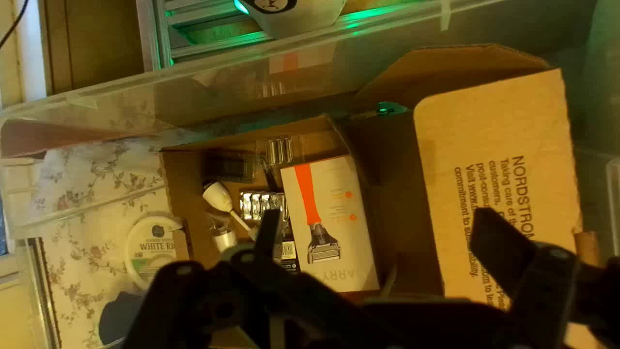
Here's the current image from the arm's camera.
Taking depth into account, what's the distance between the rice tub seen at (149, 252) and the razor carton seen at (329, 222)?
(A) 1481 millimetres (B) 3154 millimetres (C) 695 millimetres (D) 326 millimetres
(D)
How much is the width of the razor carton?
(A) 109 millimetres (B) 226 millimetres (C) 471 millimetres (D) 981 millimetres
(A)
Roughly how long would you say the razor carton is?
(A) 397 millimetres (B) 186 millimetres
(B)
